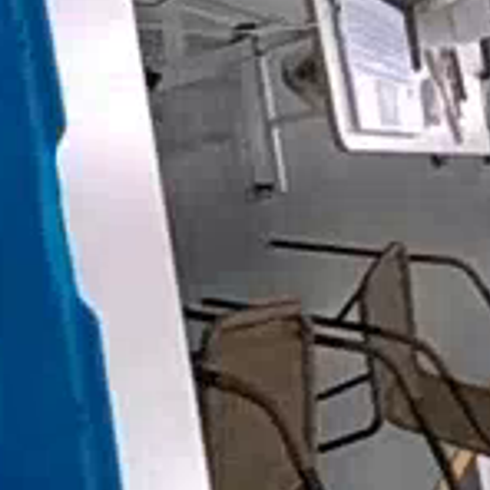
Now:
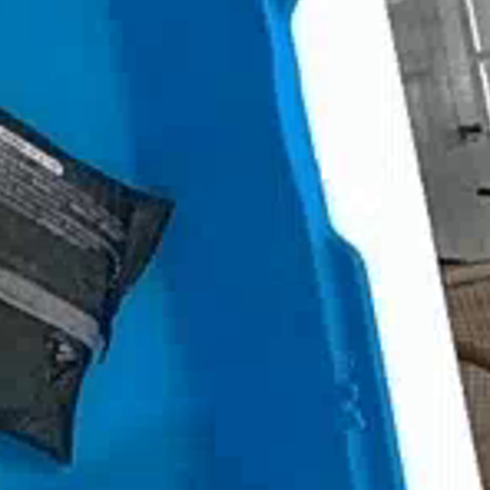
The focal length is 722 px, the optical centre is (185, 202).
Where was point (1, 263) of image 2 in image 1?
out of view
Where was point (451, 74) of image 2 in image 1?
[249, 138]
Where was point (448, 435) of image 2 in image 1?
[185, 448]
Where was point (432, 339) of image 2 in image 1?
[175, 374]
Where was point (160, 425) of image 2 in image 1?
out of view
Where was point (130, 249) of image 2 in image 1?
out of view
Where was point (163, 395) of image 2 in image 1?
out of view
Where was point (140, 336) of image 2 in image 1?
out of view
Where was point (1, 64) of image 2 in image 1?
out of view
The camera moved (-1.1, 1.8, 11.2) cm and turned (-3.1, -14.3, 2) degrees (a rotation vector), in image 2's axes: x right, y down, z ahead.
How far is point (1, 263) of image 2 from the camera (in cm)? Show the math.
Same point in image 1: out of view, so can't triangulate
Depth by eye ~ 19.4 cm
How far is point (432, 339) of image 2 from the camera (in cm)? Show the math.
Same point in image 1: (175, 374)
Lens distortion: small
Corrected for the turn = (175, 374) rotated by (3.1, 14.3, -2) degrees = (363, 334)
Shift in x = 363 - 432 = -69 px
Pixels from centre = 363 - 185 = 178 px
Depth = (focal length * move right - pixels from centre * move ahead) / shift = (722 * (-1.1) - 178 * 11.2) / (-69) = (-794.2 - 1993.6) / (-69) = -2787.8 / (-69) = 40.4 cm
